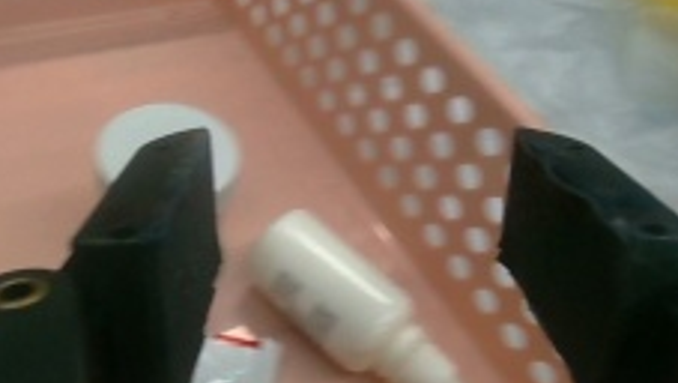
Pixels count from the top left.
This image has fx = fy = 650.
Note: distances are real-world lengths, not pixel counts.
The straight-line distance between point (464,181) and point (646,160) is 15.3 cm.
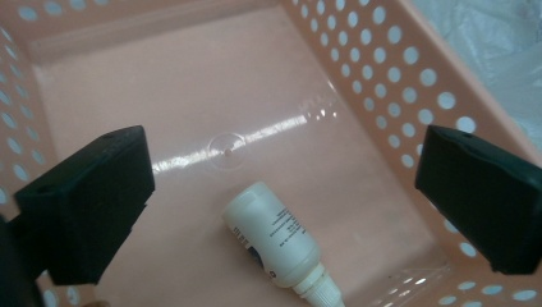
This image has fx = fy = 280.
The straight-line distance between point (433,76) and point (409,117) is 2.9 cm.
